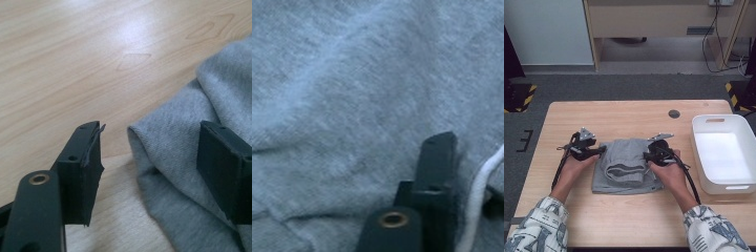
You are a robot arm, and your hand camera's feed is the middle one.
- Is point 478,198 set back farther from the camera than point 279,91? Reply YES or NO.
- NO
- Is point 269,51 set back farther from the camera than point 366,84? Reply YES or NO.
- YES
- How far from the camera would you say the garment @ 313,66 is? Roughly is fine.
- around 13 cm
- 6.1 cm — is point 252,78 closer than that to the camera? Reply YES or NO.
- NO
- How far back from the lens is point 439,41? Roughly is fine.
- around 13 cm
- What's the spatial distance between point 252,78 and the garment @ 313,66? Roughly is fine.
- around 2 cm
